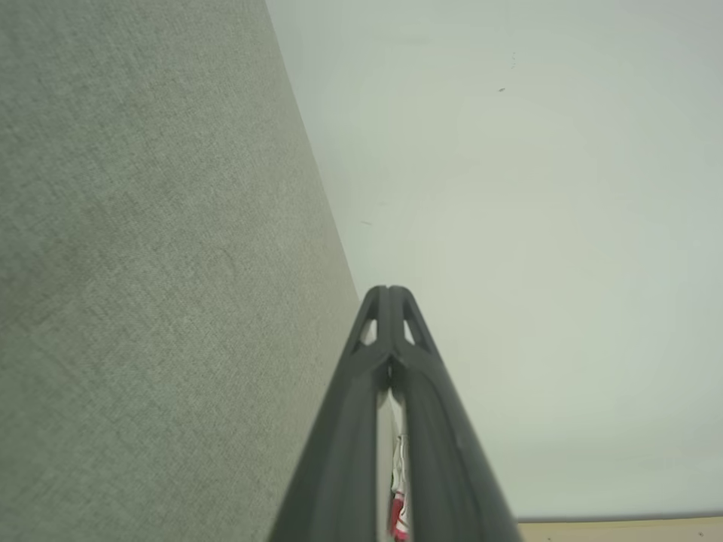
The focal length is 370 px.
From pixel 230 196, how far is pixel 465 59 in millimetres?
442

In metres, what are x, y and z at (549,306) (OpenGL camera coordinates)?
(0.380, -0.072, -0.721)

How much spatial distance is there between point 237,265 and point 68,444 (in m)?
0.128

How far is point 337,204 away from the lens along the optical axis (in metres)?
0.648

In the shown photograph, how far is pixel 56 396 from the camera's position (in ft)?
0.413

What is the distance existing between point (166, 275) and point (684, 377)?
104.2 centimetres

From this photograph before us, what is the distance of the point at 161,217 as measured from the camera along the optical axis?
7.02 inches

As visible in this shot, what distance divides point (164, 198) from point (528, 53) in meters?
0.538

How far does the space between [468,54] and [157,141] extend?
0.481 metres

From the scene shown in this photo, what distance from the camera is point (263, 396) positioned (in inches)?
9.56

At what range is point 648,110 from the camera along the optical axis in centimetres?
52.6

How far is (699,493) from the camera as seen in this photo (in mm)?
975

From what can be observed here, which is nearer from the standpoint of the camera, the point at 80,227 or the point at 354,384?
the point at 354,384

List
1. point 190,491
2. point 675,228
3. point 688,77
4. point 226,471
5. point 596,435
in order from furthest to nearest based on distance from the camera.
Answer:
point 596,435 > point 675,228 > point 688,77 > point 226,471 > point 190,491

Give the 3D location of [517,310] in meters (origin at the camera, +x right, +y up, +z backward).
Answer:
(0.319, -0.081, -0.734)

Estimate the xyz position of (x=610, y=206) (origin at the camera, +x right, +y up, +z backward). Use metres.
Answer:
(0.424, 0.110, -0.605)

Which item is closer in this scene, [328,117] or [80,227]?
[80,227]

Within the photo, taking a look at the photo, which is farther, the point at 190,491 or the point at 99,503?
the point at 190,491

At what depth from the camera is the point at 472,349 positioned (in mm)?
800

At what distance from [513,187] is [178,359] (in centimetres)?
57.8

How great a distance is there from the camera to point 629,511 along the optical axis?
1062 millimetres

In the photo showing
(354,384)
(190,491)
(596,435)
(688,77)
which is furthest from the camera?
(596,435)

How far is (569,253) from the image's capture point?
2.153ft
